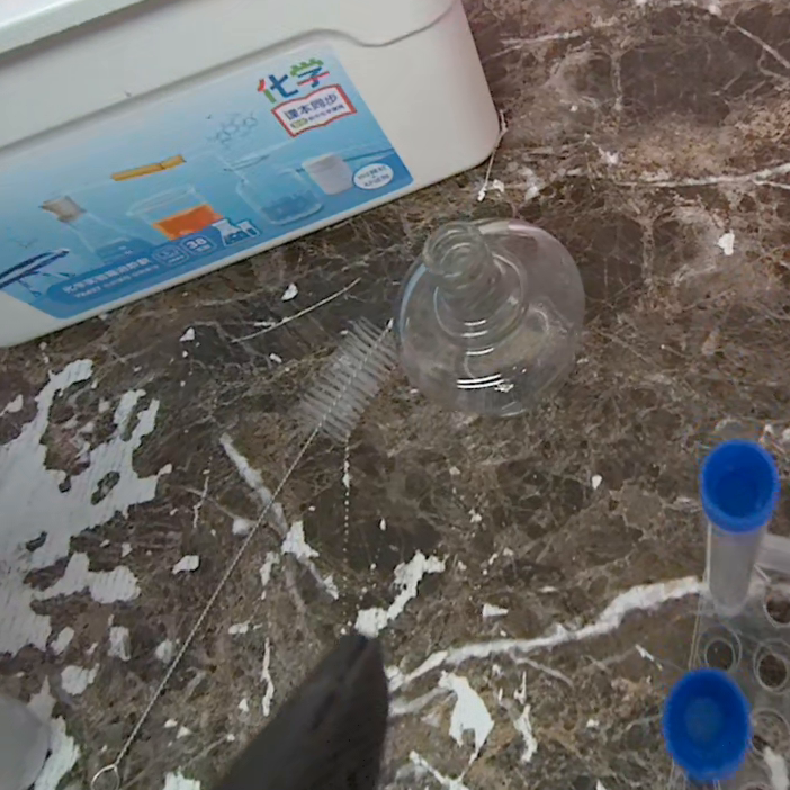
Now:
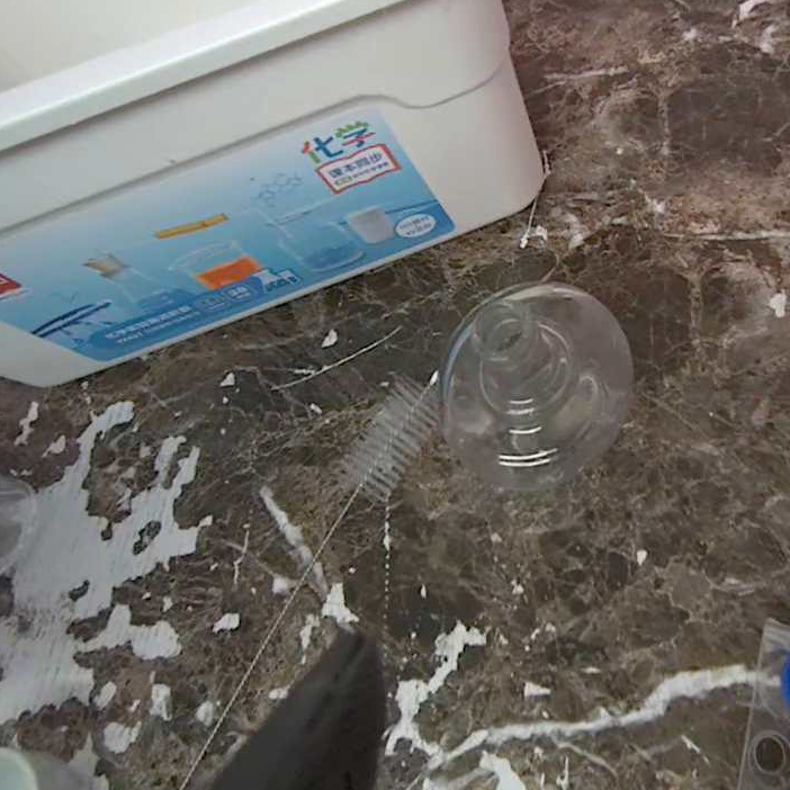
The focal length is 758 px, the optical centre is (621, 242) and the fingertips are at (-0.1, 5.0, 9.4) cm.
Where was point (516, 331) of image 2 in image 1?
[468, 254]
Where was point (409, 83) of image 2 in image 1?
[361, 18]
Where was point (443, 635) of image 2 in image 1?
[403, 564]
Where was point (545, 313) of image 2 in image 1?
[499, 245]
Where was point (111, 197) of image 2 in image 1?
[68, 132]
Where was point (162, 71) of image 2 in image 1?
out of view
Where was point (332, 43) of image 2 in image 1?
out of view
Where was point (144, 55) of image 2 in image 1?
out of view
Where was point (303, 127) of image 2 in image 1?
[258, 62]
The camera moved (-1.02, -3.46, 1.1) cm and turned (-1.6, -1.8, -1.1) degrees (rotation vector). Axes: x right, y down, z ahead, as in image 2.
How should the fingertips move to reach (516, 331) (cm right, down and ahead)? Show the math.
In image 1: (468, 254)
Lens distortion: small
Corrected for the turn = (468, 254) rotated by (1.6, 1.8, 1.1) degrees = (493, 230)
Disparity in y = 230 - 331 = -101 px
Pixels from centre = 230 - 242 = -12 px
Depth = (focal length * move down - pixels from centre * move ahead) / disparity = (758 * (-3.46) - (-12) * 1.1) / (-101) = (-2622.68 - (-13.2)) / (-101) = -2609.48 / (-101) = 25.8 cm
Right of the camera = (x - centre x) * depth / focal length = (516 - 621) * 25.8 / 758 = -3.6 cm
Down from the camera = (y - centre y) * depth / focal length = (331 - 242) * 25.8 / 758 = 3.0 cm
Offset = (right, down, depth) - fingertips = (-3.6, 3.0, 25.8) - (-0.1, 5.0, 9.4) = (-3.5, -2.0, 16.4) cm
Would the fingertips close on that exact spot? no
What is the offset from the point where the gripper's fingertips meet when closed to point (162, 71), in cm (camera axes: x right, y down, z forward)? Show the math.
In image 1: out of view, so can't triangulate
Depth ~ 22.3 cm
Right of the camera ~ -13.5 cm
Down from the camera ~ -4.7 cm
Offset = (right, down, depth) - fingertips = (-13.5, -4.7, 22.3) - (-0.1, 5.0, 9.4) = (-13.4, -9.7, 12.9) cm
Would the fingertips close on that exact spot? no
